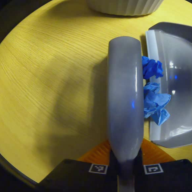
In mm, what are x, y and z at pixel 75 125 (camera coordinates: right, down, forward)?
(-34, 51, 161)

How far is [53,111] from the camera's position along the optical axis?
6.48 inches

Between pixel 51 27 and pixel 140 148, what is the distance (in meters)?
0.297

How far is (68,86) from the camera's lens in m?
0.165

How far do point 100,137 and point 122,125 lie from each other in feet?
0.228

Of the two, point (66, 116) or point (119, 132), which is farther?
point (66, 116)

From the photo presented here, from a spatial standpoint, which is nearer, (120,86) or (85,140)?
(120,86)

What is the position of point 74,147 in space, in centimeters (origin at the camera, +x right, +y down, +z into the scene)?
(-4.3, 9.7, 16.0)

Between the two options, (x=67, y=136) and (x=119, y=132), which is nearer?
(x=119, y=132)

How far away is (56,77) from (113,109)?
0.383ft

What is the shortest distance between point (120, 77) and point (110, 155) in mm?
94

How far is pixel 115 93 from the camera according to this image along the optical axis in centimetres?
10.4

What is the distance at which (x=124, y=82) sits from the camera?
0.103 metres

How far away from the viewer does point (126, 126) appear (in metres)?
0.097

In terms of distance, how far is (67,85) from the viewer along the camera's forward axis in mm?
165

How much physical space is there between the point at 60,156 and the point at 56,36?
0.852ft

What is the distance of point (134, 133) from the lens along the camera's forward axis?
0.094 meters

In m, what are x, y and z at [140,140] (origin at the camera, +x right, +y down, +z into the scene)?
(0.043, 0.053, 0.094)

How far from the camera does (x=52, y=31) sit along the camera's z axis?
0.588 feet

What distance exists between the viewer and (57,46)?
0.174 metres

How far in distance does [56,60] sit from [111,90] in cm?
12.7
